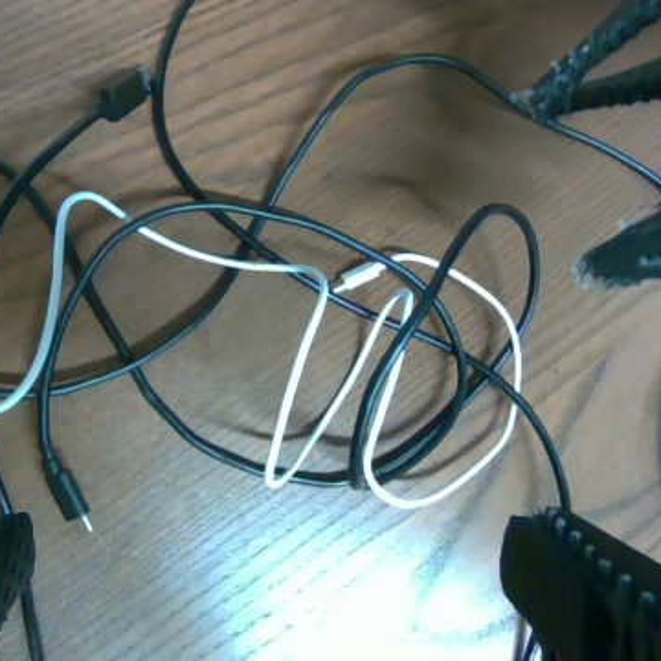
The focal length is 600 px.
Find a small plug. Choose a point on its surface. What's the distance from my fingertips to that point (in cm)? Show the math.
Where the fingertips would meet: pixel (266, 542), depth ≈ 9.5 cm
Small plug: pixel (127, 92), depth ≈ 28.0 cm
Forward = object depth − fingertip depth = 28.0 − 9.5 = 18.5 cm
Right of the fingertips ≈ -6.7 cm
Down from the fingertips ≈ -14.6 cm
Distance = √(forward² + right² + down²) = √(18.5² + (-6.7)² + (-14.6)²) = 24.5 cm
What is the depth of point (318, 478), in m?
0.28
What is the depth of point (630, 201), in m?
0.34
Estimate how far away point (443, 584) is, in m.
0.28
